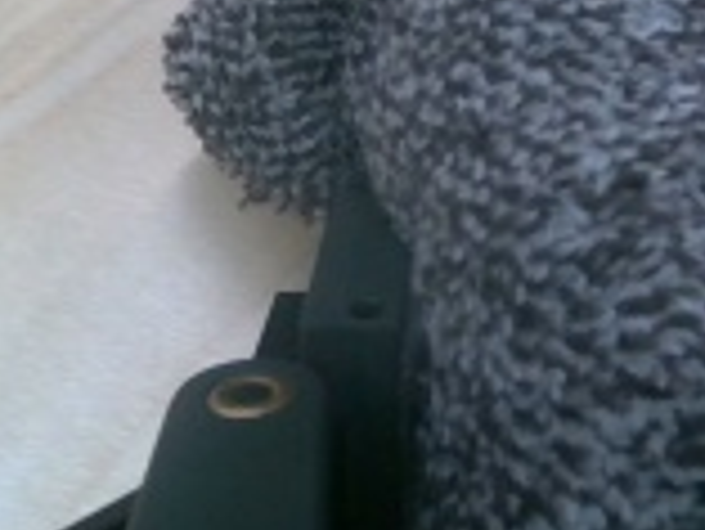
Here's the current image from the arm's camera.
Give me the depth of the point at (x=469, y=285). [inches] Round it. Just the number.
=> 3
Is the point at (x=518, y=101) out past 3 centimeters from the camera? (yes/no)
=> Yes
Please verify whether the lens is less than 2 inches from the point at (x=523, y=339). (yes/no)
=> No
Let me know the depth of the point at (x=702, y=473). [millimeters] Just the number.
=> 64
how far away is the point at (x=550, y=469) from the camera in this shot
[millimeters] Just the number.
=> 66
